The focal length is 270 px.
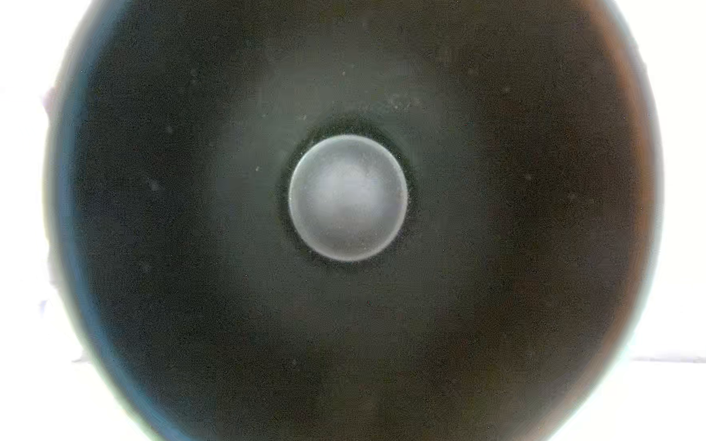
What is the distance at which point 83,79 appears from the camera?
5.0 centimetres

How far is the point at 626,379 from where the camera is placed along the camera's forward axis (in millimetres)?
174

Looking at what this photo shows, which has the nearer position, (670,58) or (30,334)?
(670,58)

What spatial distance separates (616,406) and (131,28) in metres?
0.281

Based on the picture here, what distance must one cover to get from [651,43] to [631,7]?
0.024 metres

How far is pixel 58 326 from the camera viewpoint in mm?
192

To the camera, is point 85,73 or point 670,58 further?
point 670,58

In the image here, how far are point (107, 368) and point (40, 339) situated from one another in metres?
0.236

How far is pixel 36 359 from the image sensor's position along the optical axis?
0.194 metres

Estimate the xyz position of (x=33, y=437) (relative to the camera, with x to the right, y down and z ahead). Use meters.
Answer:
(-0.230, 0.146, 0.196)

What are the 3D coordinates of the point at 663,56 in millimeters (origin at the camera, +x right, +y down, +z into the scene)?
(193, -96, 168)

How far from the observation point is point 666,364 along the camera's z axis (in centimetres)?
17.1

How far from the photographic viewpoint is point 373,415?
0.067 metres

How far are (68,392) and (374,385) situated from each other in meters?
0.246

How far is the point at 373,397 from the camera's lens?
79 mm

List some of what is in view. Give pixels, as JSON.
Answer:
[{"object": "black cup", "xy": [348, 197]}]

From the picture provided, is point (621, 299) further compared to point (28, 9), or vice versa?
point (28, 9)

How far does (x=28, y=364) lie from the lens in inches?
7.65
